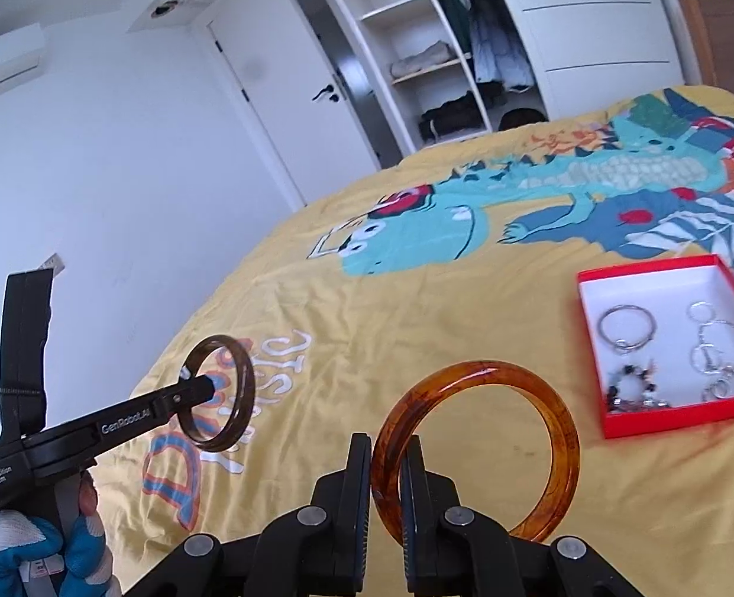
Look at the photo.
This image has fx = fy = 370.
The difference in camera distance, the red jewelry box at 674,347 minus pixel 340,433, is -12.3 centimeters.
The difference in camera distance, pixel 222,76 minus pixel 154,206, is 42.7 centimeters.
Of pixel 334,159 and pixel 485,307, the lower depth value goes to pixel 485,307.
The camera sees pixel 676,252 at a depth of 35.6 centimeters.
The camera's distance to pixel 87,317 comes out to 130.1 centimeters.
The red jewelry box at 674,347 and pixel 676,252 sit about 17.1 centimeters from each other.
